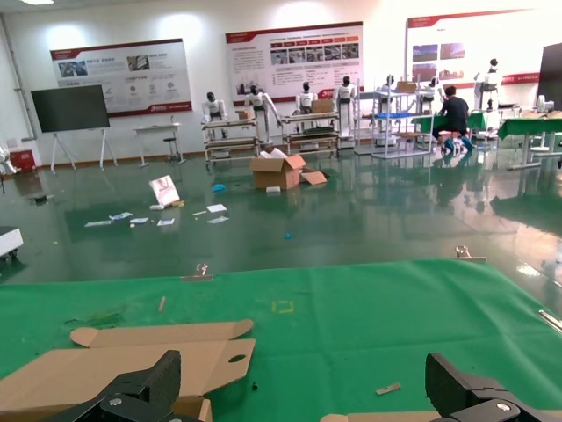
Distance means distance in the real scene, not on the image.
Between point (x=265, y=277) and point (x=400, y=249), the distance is 2.22 metres.
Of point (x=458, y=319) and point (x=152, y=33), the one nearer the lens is point (x=458, y=319).
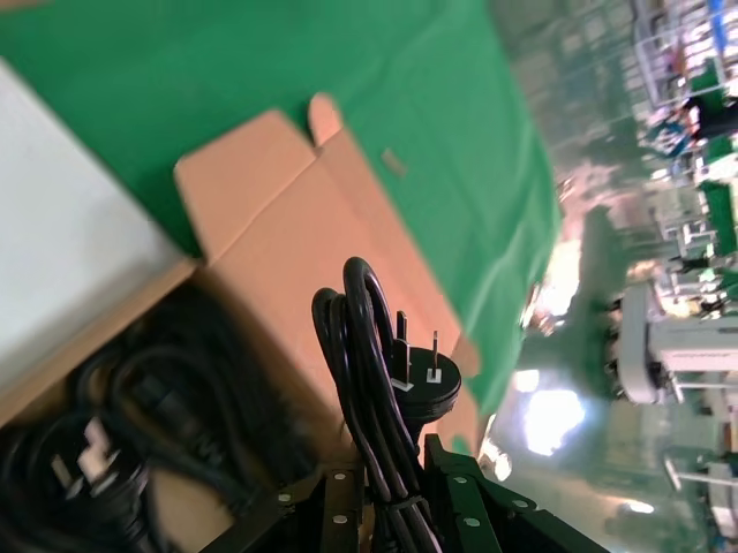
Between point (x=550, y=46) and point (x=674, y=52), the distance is 3.16 metres.
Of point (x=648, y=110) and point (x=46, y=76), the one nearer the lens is point (x=46, y=76).
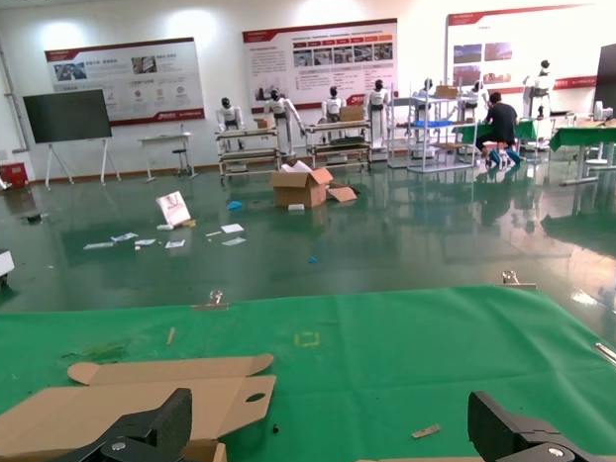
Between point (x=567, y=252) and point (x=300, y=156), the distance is 4.42 metres.
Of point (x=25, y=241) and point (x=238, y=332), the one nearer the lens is point (x=238, y=332).
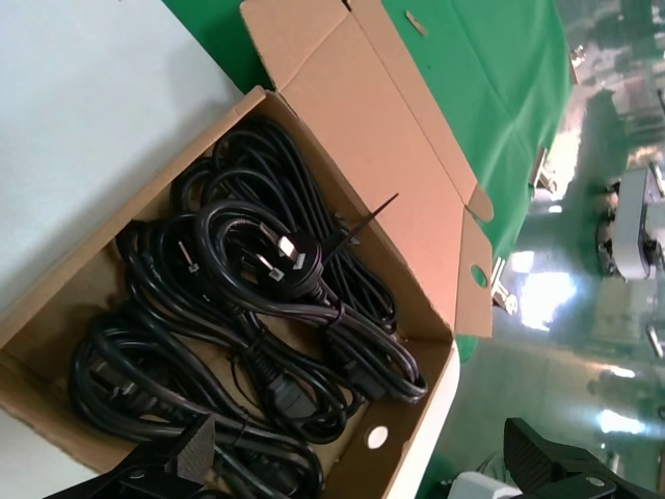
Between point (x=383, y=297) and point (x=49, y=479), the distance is 0.23 metres.
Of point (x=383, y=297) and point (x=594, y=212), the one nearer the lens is point (x=383, y=297).
